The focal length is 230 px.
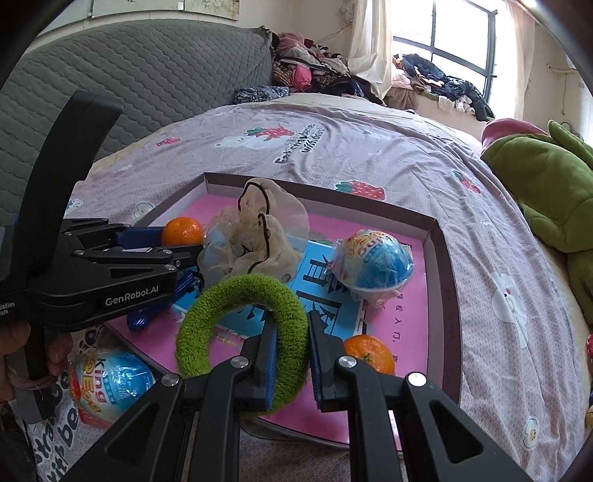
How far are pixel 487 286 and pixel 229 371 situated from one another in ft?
0.861

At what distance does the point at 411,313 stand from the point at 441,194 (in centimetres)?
26.3

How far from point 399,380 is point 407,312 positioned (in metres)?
0.111

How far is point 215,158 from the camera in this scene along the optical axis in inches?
14.60

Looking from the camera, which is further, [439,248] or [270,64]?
[270,64]

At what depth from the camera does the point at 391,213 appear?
0.756 feet

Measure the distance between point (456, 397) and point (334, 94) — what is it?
1.886m

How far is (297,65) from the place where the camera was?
1.261 metres

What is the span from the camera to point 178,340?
108 mm

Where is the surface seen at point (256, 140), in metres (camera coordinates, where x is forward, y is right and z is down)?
(0.431, -0.080, -0.253)

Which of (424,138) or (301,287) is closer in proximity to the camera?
(301,287)

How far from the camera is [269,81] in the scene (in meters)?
1.259

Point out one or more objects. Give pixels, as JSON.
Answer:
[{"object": "green fuzzy hair ring", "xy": [241, 319]}]

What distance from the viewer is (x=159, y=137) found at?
0.510 m

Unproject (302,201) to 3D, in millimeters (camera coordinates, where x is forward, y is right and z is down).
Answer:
(258, 10, -67)

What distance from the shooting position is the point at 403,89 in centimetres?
168.6

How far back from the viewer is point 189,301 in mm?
169

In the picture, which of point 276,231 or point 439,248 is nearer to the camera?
point 276,231
